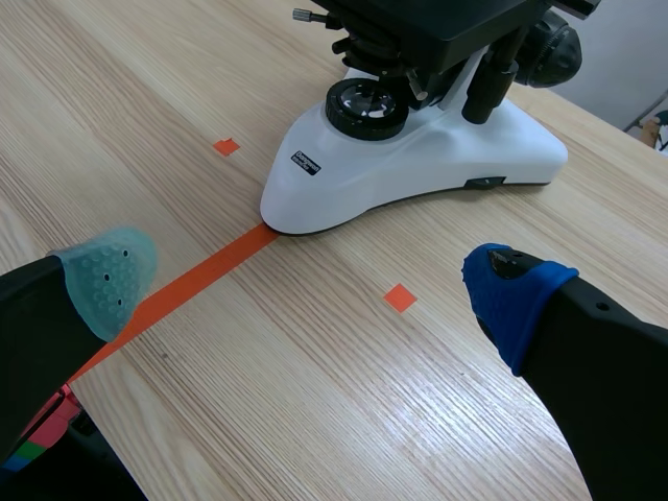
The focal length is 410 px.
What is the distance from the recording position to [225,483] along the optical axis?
9.22 inches

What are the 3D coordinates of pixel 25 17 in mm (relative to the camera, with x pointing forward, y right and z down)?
(458, -358, -263)

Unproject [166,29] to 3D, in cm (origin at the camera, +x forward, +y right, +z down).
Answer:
(48.2, -20.8, -26.1)

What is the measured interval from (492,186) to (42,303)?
375 mm

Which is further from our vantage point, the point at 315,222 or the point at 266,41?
the point at 266,41

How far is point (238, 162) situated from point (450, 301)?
225 mm

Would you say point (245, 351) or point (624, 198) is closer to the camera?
point (245, 351)

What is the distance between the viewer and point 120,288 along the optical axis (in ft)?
0.331

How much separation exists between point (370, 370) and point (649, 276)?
0.940 ft

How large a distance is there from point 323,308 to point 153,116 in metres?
0.260

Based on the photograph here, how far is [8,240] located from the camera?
11.81 inches

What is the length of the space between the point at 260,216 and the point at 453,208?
0.179 metres

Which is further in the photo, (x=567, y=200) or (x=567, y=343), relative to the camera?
(x=567, y=200)

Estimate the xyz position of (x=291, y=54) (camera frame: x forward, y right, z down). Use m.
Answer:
(0.491, -0.059, -0.234)

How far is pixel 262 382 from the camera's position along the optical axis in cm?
26.9

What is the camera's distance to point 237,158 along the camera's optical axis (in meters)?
0.381

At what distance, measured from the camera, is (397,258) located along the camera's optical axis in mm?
342

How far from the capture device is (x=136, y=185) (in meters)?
0.346

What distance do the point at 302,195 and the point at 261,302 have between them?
8.5cm

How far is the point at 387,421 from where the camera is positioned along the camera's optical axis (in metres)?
0.267

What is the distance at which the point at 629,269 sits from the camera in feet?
1.227

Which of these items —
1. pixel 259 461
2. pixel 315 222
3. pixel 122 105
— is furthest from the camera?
pixel 122 105

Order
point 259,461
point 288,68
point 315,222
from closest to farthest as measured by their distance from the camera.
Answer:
point 259,461 → point 315,222 → point 288,68
